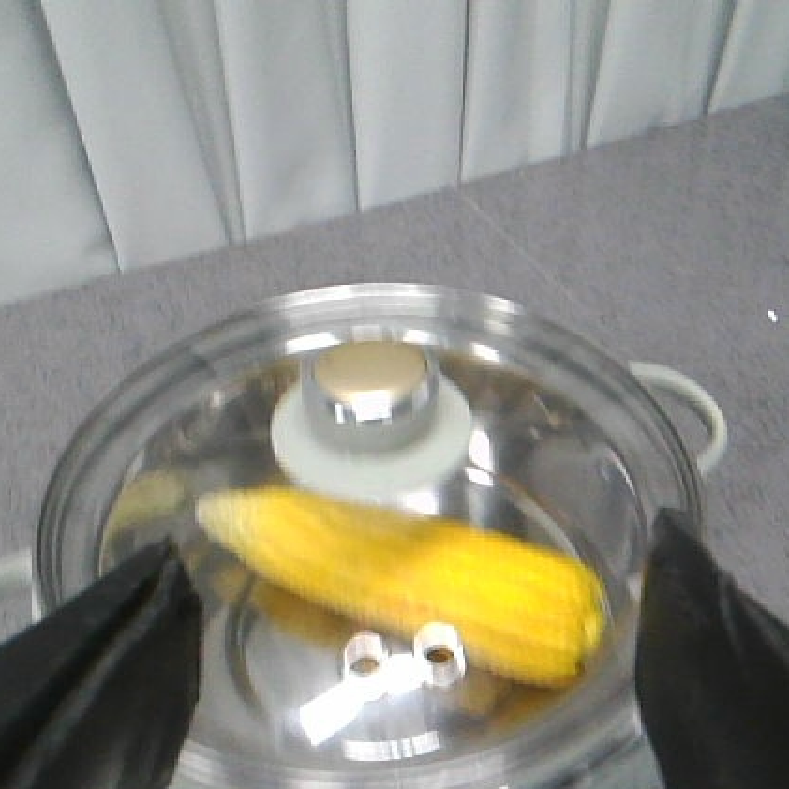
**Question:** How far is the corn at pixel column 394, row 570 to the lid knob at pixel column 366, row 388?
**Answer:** ~9.9 cm

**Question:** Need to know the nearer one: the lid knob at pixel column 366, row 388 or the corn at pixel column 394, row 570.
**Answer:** the lid knob

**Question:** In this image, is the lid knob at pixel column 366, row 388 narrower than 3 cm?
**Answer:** no

